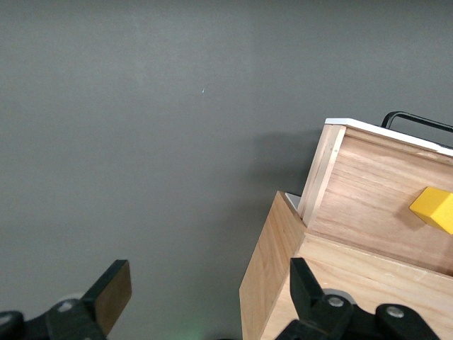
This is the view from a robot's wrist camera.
Q1. Move the end effector until it points at the handle at (391,116) — how far in each direction, sideways and vertical? Report lengths in m.
A1. Right by 0.251 meters, up by 0.124 meters.

Q2. Tell me which way, left or right, the TCP should go for the yellow block at (433,205).
A2. Right.

Q3. remaining gripper advance to the handle at (391,116)? Report lengths in m.
A3. About 0.252 meters.

